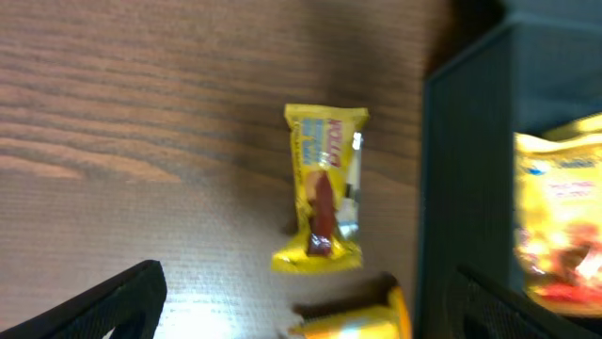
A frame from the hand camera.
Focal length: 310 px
- EE-frame delta to the yellow crinkly snack packet at (379, 321): Right by 4.5 cm; down by 8.7 cm; forward by 5.1 cm.
